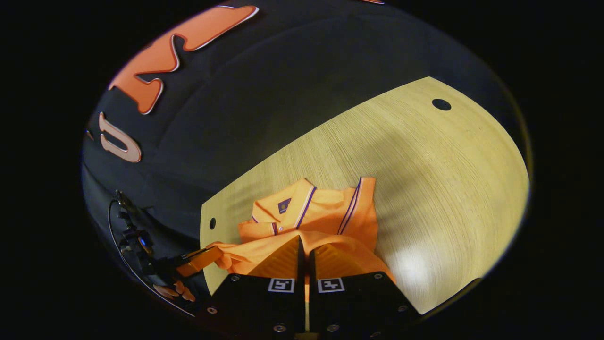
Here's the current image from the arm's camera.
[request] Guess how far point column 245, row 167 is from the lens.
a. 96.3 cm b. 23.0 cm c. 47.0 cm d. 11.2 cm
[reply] c. 47.0 cm
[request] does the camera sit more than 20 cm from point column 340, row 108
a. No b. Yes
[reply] b. Yes
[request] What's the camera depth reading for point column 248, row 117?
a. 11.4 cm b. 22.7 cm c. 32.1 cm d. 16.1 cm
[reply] c. 32.1 cm
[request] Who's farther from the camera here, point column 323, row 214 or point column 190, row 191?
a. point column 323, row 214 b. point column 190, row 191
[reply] b. point column 190, row 191
